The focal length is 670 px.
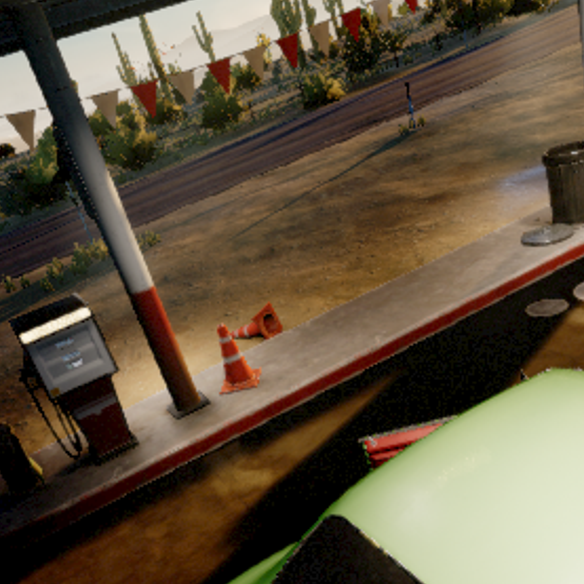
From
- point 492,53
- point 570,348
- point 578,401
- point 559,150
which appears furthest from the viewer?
point 492,53

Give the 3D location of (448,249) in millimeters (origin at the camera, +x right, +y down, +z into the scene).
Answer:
(2254, -545, 10032)

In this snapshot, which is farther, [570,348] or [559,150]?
[559,150]

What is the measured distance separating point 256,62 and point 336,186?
603 centimetres

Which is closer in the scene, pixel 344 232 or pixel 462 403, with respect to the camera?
pixel 462 403

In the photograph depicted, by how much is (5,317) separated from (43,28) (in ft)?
28.0

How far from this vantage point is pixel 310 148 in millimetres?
19789

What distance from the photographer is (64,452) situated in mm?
6990

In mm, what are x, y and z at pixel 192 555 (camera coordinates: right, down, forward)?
(-786, 2087, 5057)

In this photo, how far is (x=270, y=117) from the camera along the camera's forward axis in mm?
31232

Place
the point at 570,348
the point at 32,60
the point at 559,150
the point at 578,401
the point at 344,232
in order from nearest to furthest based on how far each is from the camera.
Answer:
the point at 578,401 → the point at 32,60 → the point at 570,348 → the point at 559,150 → the point at 344,232

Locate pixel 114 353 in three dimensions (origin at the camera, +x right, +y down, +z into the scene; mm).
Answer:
(-2565, 924, 9712)

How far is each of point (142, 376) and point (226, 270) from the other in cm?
358

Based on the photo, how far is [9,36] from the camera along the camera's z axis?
799cm

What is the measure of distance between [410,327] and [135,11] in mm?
4905

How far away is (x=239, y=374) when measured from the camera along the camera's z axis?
719 cm

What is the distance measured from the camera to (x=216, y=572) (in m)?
4.79

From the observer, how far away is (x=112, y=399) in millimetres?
6460

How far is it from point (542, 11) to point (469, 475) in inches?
1451

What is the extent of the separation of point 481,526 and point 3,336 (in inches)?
446

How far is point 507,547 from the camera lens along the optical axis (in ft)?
7.61

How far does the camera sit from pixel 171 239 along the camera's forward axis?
592 inches

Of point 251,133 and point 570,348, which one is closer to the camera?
point 570,348
